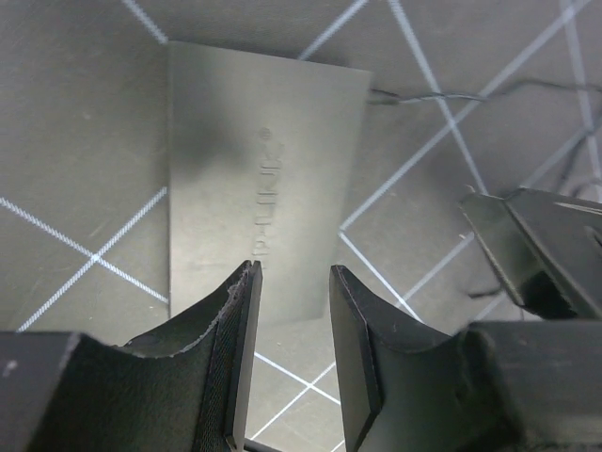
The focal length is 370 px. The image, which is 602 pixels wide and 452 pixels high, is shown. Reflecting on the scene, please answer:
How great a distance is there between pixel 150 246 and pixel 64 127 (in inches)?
2.92

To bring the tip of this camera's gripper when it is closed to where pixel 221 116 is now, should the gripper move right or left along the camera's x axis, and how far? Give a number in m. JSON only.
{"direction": "left", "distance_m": 0.035}

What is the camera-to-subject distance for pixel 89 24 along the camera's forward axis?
0.158 m

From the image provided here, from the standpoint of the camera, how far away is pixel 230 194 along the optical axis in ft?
0.626

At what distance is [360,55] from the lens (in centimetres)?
21.0

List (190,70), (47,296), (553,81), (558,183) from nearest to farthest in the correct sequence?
(190,70), (47,296), (553,81), (558,183)

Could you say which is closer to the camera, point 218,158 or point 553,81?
point 218,158

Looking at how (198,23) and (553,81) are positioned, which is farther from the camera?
(553,81)

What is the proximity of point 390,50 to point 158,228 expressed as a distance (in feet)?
0.556

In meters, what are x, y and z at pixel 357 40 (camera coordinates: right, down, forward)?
(0.031, -0.105, 0.205)

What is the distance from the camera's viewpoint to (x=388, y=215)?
26.9cm

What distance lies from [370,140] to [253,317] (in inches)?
5.80

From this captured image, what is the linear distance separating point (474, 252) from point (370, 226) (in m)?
0.121

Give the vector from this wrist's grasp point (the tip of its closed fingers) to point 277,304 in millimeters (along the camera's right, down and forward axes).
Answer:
(-12, 30, 85)

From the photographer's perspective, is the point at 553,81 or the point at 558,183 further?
the point at 558,183

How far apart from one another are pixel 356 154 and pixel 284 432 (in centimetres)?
25.8

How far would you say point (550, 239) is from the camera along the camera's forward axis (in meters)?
0.170

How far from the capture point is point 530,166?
30.4 cm

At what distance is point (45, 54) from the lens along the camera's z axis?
0.156 m

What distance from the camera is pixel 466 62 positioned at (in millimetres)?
238

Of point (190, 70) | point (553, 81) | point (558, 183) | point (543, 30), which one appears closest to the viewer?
point (190, 70)

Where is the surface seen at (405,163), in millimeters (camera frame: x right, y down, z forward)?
(72, -45, 255)

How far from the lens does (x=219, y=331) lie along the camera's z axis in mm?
82

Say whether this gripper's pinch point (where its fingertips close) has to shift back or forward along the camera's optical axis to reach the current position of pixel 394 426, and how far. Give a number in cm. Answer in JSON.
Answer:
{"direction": "back", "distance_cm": 8.6}

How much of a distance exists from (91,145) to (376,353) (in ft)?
0.562

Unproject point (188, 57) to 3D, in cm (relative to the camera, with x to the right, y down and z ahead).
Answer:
(-4.9, -7.4, 16.0)

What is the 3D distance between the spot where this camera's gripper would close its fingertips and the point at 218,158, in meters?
0.072
